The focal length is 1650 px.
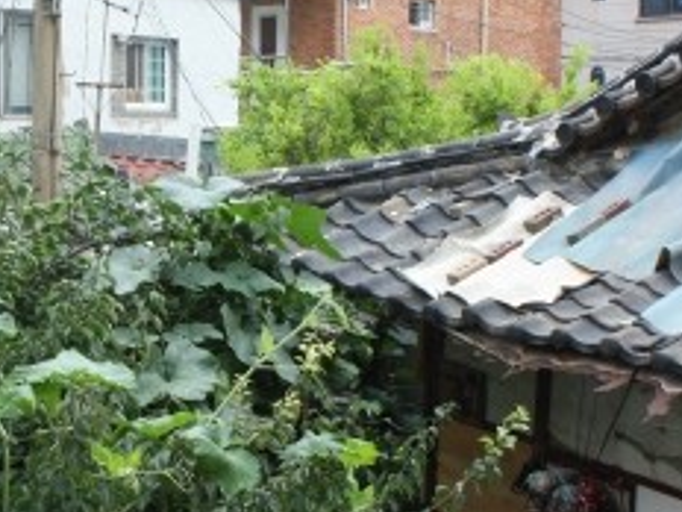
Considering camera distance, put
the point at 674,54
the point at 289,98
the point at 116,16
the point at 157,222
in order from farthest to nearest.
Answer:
1. the point at 116,16
2. the point at 289,98
3. the point at 674,54
4. the point at 157,222

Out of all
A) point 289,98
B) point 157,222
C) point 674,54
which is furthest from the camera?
point 289,98

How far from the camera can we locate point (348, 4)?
118 ft

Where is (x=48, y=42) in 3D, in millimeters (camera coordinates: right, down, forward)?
(-2225, -1625, 12450)

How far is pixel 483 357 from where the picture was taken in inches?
333

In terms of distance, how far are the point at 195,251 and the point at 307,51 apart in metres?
29.3

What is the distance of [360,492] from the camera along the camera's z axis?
5.42m

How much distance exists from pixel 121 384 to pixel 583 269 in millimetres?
3618

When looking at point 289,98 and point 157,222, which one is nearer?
point 157,222

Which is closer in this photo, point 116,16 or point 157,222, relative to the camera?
point 157,222

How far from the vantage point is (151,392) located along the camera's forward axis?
19.6 ft

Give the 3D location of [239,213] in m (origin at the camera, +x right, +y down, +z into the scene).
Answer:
(-0.47, -0.19, 7.54)

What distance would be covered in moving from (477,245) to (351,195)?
1205 millimetres

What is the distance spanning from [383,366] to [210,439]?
354cm

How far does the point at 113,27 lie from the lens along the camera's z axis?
1128 inches

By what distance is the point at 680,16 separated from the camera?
144ft

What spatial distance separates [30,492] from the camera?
4.65 m

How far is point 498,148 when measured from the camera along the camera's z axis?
9.96 m

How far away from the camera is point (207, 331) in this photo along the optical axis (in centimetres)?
715

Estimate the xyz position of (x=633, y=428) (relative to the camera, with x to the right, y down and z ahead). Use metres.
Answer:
(1.38, 0.82, 8.00)

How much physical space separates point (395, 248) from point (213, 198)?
1255 mm

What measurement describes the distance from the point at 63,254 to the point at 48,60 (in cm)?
566

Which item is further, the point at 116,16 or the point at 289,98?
the point at 116,16
